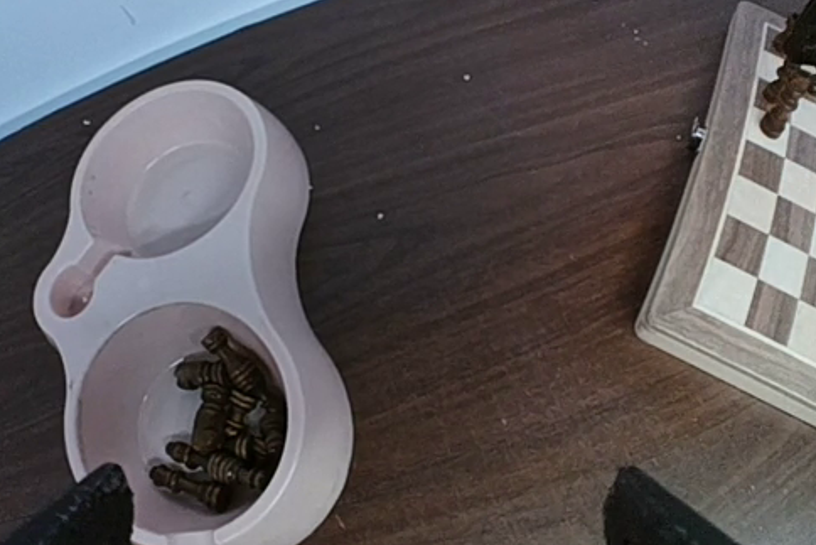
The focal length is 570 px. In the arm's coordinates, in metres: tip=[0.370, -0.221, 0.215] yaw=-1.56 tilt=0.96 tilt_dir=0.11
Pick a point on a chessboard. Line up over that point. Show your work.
Chessboard: at (771, 287)
Spot straight below the gripper: (426, 511)
Gap right in the picture ≈ 0.202 m
Gap up in the picture ≈ 0.096 m
Picture right, in the arm's axes = (cos(yaw), sin(yaw)) = (cos(-1.56), sin(-1.56)) = (0.011, -1.000)
Picture up, in the arm's axes = (-sin(yaw), cos(yaw)) = (1.000, 0.011)
Move = gap right · picture right + gap up · picture up = 0.202 · (0.011, -1.000) + 0.096 · (1.000, 0.011) = (0.098, -0.201) m
Target = tip + move = (0.370, -0.221) + (0.098, -0.201) = (0.468, -0.422) m
Distance to move = √(0.098² + (-0.201)²) = 0.224 m
Lined up before the move (within 0.02 m)? 0.224 ≥ 0.02, so no
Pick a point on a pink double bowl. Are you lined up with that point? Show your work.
Pink double bowl: at (189, 186)
Spot straight below the gripper: (426, 511)
Gap right in the picture ≈ -0.151 m
Gap up in the picture ≈ 0.202 m
Picture right, in the arm's axes = (cos(yaw), sin(yaw)) = (cos(-1.56), sin(-1.56)) = (0.011, -1.000)
Picture up, in the arm's axes = (-sin(yaw), cos(yaw)) = (1.000, 0.011)
Move = gap right · picture right + gap up · picture up = -0.151 · (0.011, -1.000) + 0.202 · (1.000, 0.011) = (0.200, 0.153) m
Target = tip + move = (0.370, -0.221) + (0.200, 0.153) = (0.570, -0.068) m
Distance to move = √(0.200² + 0.153²) = 0.252 m
Lined up (within 0.02 m)? 0.252 ≥ 0.02, so no
